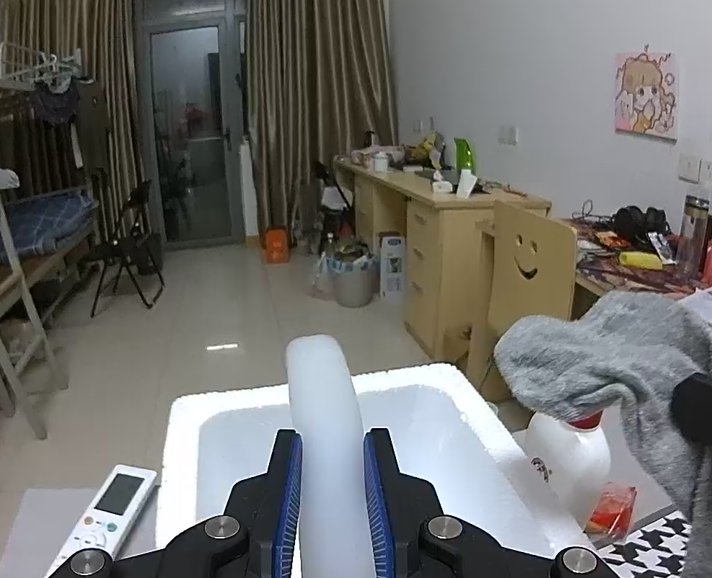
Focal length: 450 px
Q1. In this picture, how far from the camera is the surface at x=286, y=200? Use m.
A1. 3.494m or so.

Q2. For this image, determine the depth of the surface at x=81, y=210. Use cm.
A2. The camera is 272.1cm from the surface at x=81, y=210.

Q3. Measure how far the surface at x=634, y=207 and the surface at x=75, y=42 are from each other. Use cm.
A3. Straight line: 375.8cm.

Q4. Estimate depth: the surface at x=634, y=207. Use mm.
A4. Roughly 1144mm from the viewpoint.

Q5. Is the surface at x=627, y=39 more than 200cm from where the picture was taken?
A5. no

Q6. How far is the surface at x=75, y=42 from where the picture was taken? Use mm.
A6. Maybe 2582mm.

